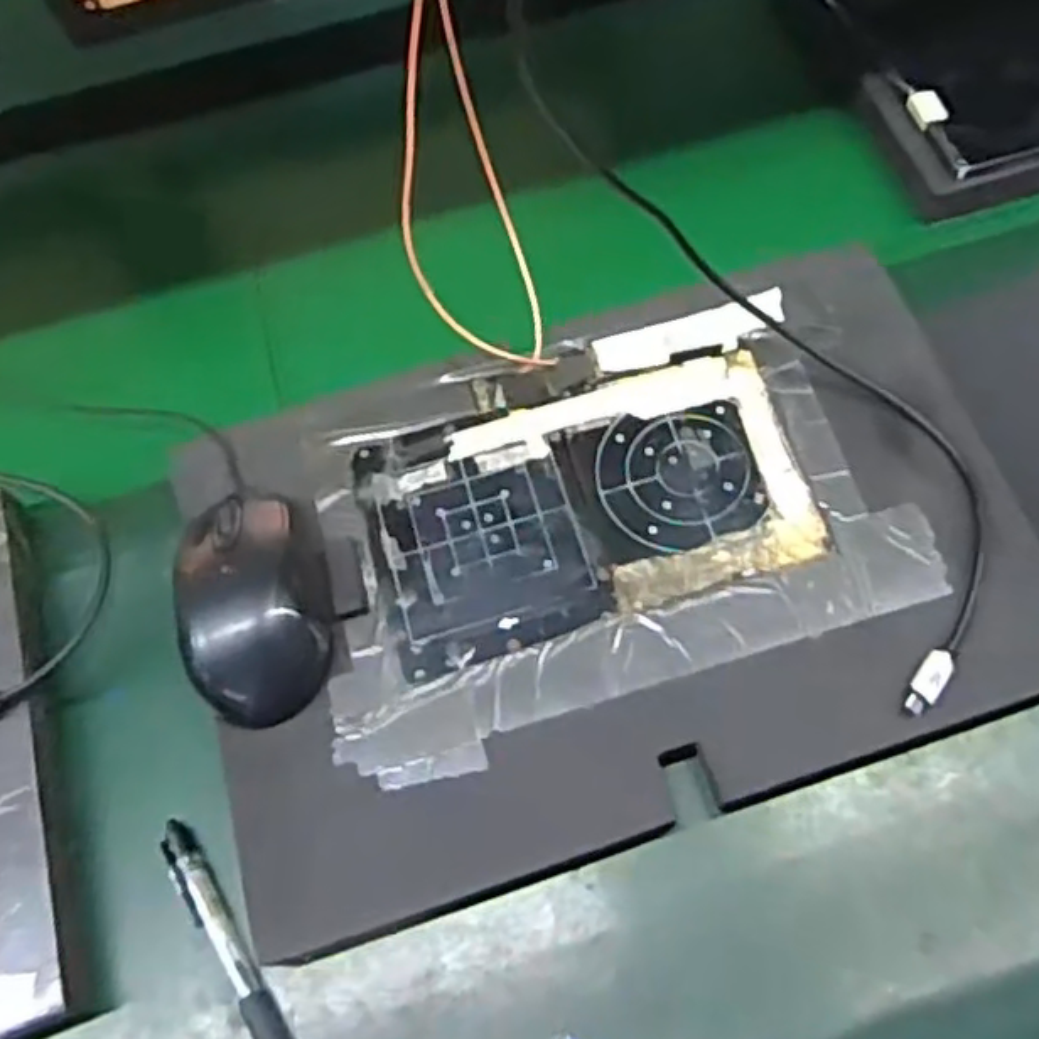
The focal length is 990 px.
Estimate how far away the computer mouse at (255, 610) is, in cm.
45.8
